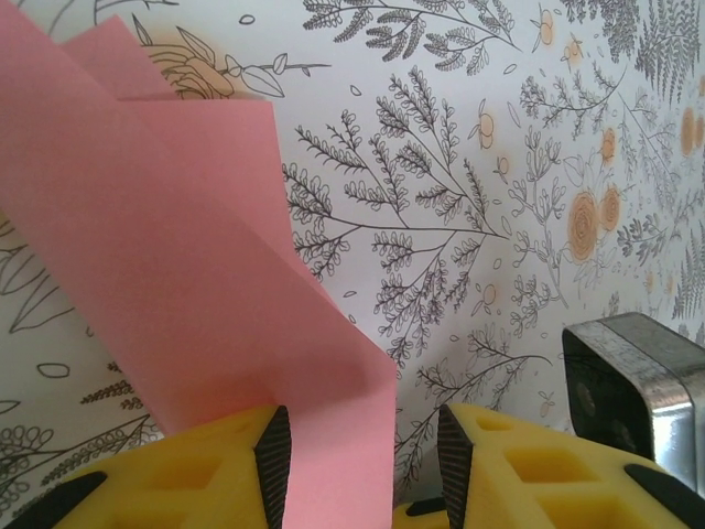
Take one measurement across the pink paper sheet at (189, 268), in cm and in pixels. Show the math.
Physical size ≈ 3.8 cm
Edge pixels: (110, 349), (239, 218)
Size in pixels = √((239 - 110)² + (349 - 218)²) = 184 px
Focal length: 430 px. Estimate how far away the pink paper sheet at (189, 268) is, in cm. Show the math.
Depth = focal length × physical size / size in pixels = 430 × 3.8 / 184 = 8.9 cm
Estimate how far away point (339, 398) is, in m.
0.109
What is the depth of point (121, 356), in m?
0.089
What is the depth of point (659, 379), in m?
0.100
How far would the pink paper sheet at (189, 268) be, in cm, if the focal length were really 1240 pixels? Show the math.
Depth = focal length × physical size / size in pixels = 1240 × 3.8 / 184 = 25.6 cm
